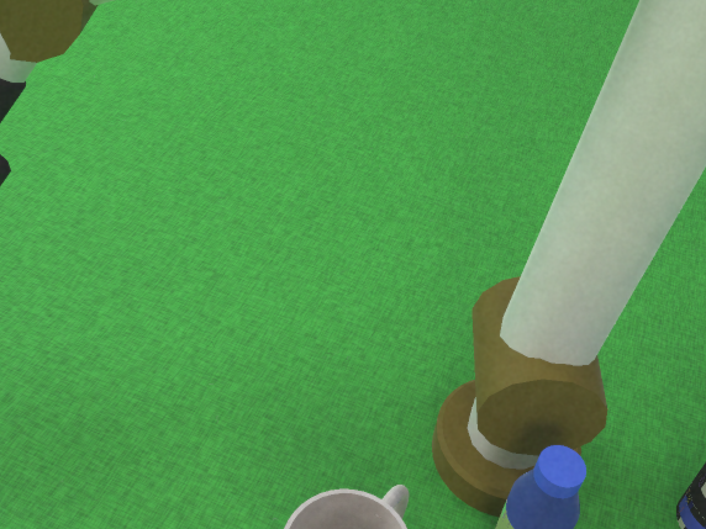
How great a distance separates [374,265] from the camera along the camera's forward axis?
2.715ft

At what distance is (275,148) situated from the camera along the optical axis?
95.2cm

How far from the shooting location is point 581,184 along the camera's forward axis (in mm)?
459

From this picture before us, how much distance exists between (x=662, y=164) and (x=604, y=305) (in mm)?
109

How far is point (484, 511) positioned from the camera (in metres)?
0.635

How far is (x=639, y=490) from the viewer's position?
666 mm

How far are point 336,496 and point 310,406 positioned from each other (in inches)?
6.68

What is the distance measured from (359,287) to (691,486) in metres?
0.342

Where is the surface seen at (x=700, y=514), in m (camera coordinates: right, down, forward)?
(0.261, 0.188, 0.614)

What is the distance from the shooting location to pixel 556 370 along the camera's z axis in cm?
53.6

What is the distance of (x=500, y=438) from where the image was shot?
1.900 ft

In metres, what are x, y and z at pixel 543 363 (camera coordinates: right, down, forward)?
(0.126, 0.065, 0.540)

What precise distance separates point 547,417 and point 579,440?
0.121 ft

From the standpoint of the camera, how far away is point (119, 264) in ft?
2.627
